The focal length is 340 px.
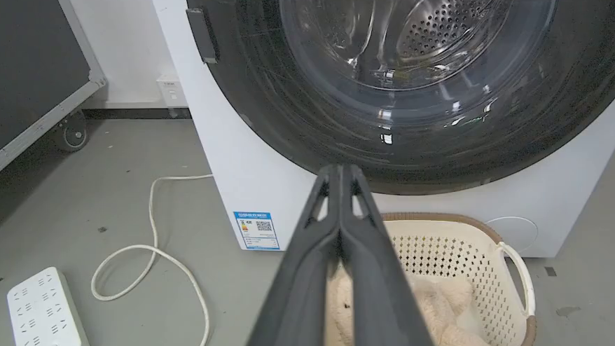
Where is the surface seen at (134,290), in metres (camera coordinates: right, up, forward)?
(-0.335, -0.228, 0.721)

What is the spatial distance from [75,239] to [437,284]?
0.804 m

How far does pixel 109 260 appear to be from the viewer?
790 millimetres

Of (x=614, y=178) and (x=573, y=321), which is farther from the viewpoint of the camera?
(x=614, y=178)

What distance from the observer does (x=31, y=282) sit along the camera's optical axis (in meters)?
0.737

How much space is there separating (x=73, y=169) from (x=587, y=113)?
1.240 meters

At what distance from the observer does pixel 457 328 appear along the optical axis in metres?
0.467

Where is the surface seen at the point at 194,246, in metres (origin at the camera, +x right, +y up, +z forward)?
(-0.240, -0.158, 0.782)

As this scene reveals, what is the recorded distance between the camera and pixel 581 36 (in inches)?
12.36

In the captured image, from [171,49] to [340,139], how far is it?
24.5 cm

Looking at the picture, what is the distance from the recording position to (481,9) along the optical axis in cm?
37.6

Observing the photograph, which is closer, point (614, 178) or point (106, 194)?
point (614, 178)

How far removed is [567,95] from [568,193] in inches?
8.58

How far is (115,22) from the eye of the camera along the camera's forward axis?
104.5cm

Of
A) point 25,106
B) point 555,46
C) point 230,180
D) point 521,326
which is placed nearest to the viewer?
point 555,46

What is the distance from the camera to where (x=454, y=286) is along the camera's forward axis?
22.48 inches

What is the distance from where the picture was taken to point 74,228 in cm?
88.2

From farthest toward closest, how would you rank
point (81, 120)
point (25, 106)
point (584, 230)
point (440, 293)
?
point (81, 120) > point (25, 106) > point (584, 230) > point (440, 293)

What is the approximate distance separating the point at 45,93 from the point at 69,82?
0.088m

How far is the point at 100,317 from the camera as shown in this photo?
687 mm

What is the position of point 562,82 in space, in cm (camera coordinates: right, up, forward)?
(28.6, 10.1, 34.5)

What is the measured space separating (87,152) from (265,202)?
82.0 cm
